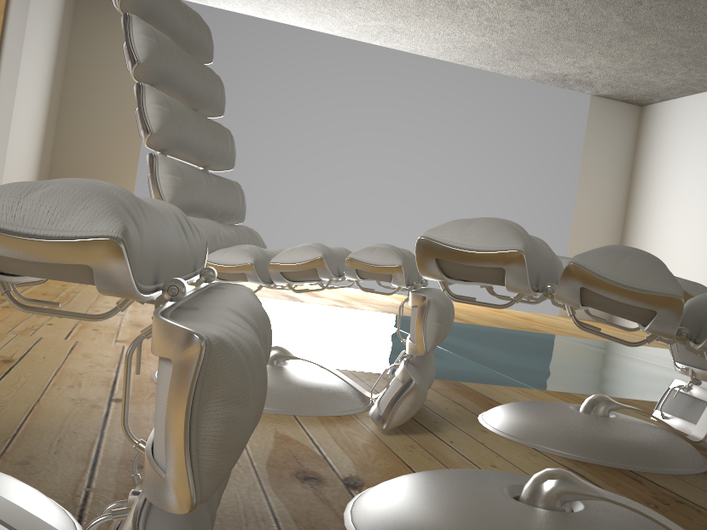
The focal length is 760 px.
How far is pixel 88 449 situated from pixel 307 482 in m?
0.35

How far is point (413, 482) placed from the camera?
1.11m

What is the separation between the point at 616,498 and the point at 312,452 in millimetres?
553

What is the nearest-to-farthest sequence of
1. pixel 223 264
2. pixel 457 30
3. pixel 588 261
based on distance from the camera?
pixel 588 261 → pixel 223 264 → pixel 457 30

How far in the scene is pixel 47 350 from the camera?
77.5 inches

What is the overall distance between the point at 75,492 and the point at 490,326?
4.32 meters

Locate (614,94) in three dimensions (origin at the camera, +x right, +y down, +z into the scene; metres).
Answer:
(2.79, -1.83, 7.99)

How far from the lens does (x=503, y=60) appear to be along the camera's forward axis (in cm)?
735

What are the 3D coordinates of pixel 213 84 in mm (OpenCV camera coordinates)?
(-379, -490, 2049)

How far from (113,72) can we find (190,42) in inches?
208

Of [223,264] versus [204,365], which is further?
[223,264]

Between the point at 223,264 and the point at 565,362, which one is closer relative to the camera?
the point at 223,264

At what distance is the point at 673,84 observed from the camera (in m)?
7.30

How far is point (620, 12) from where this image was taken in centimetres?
561

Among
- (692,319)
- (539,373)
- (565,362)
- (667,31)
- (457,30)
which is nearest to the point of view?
(692,319)

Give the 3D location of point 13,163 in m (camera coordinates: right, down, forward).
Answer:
(-2.25, -0.67, 5.03)

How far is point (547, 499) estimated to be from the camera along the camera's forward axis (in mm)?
1029

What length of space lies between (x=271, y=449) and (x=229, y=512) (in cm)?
33

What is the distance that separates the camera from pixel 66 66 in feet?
22.2

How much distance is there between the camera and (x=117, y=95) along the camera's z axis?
22.7 ft

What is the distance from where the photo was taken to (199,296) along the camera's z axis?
789mm

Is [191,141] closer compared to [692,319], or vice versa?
[692,319]

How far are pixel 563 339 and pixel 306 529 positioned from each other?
13.8 ft
